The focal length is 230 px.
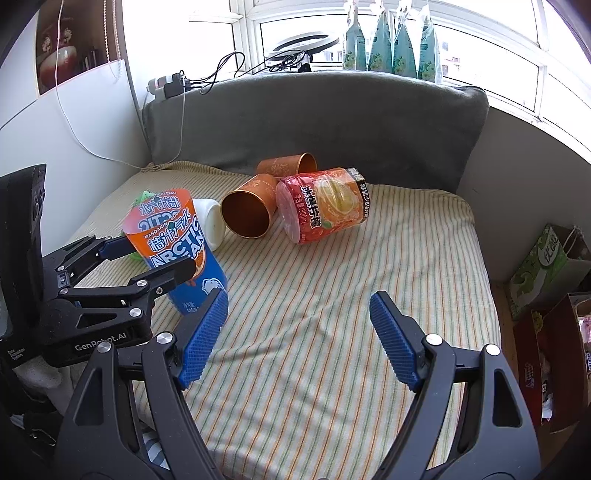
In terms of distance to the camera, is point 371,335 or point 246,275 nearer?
point 371,335

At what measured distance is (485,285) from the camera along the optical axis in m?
0.200

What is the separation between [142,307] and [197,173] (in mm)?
438

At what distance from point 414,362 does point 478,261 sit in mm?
255

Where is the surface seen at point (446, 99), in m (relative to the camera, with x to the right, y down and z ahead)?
(0.245, -0.219, 0.264)

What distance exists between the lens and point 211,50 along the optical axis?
77.8 centimetres

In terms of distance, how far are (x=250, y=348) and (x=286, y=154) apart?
0.374 metres

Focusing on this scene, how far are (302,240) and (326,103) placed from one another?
0.262m

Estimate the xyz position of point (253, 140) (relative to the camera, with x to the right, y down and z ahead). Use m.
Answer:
(-0.093, -0.199, 0.450)

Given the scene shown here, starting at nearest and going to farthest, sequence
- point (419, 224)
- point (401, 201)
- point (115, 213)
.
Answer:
point (419, 224) → point (401, 201) → point (115, 213)

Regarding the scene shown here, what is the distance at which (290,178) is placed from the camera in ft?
0.831

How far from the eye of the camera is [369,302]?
0.710ft

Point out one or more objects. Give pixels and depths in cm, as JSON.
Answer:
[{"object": "grey cushion", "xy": [314, 118], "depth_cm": 38.1}, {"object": "red-orange jar", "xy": [325, 203], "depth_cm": 24.2}]

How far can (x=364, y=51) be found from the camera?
39.3 cm

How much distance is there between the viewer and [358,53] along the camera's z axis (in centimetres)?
39.6

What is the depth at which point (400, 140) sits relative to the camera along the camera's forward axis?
348mm

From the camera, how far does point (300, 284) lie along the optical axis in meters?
0.242

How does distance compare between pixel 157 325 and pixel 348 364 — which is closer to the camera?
pixel 348 364
